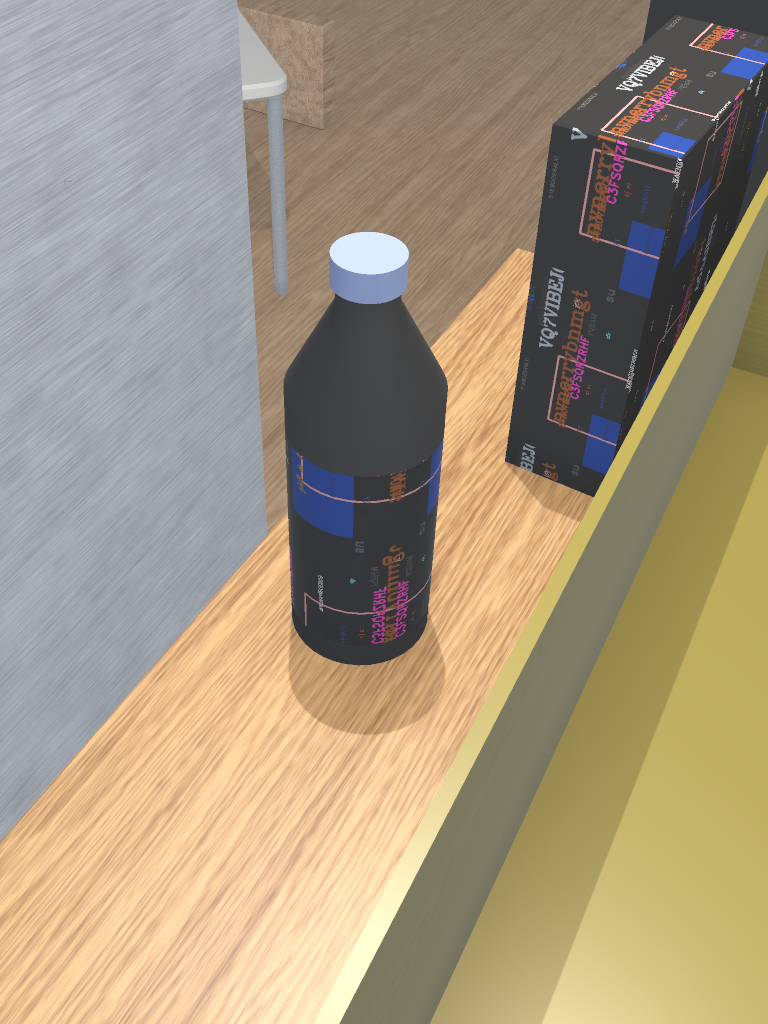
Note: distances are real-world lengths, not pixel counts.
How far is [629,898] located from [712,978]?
43 mm

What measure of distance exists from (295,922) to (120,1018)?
74 millimetres

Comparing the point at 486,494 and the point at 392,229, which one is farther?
the point at 392,229

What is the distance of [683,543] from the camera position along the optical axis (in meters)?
0.612

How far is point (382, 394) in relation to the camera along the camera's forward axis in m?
0.445

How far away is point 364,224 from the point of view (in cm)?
261.8

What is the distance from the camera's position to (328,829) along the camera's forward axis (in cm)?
48.6

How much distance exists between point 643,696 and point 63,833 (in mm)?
269

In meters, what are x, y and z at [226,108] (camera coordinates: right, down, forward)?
(-0.119, -0.306, 0.863)

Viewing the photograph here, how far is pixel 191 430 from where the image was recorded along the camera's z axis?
0.989 m

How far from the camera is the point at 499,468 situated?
2.149 ft

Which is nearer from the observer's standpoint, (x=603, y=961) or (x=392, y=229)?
(x=603, y=961)

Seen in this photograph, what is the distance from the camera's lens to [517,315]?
766mm

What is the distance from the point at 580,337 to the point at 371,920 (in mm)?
368

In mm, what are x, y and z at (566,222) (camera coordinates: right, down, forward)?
(87, -138, 542)

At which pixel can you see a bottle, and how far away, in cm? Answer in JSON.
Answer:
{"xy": [363, 461], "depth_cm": 45.8}

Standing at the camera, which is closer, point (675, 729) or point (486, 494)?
point (675, 729)

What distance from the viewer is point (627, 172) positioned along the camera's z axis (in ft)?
1.675
